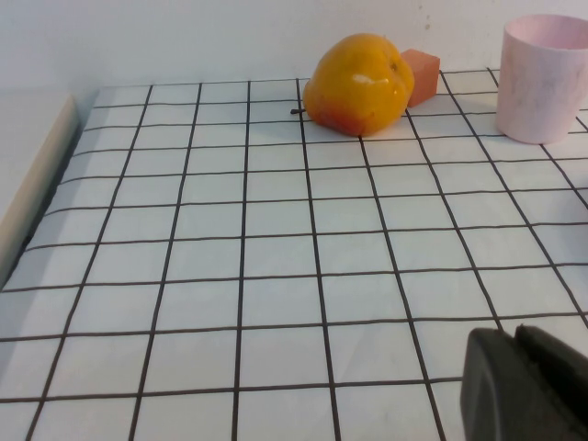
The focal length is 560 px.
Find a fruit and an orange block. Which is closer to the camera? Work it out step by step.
Fruit: pixel (358, 91), depth ≈ 44.4 cm
Orange block: pixel (425, 64), depth ≈ 51.5 cm
Comparison: 44.4 < 51.5
Closer: fruit
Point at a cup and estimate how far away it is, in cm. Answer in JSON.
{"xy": [544, 64], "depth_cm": 42.3}
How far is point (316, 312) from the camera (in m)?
0.33
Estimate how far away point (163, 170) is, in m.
0.45
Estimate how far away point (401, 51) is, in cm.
57.2
